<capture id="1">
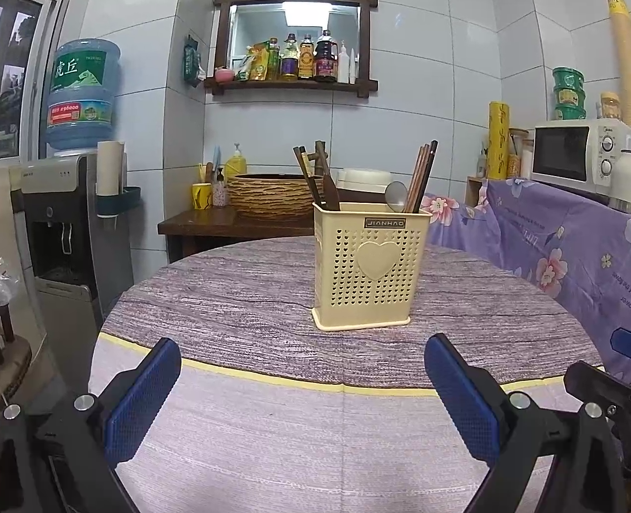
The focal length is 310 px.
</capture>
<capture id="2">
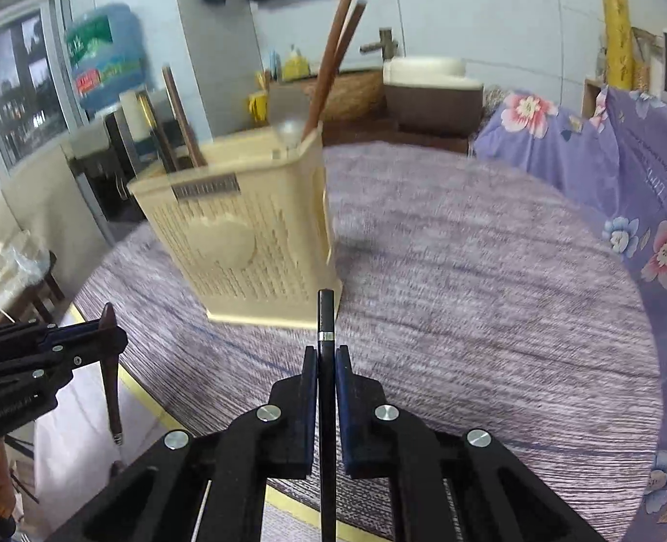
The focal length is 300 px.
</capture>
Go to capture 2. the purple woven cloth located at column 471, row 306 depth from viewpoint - 24.7cm.
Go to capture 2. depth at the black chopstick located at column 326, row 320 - 12.7cm.
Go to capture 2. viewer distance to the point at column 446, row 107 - 54.5cm.
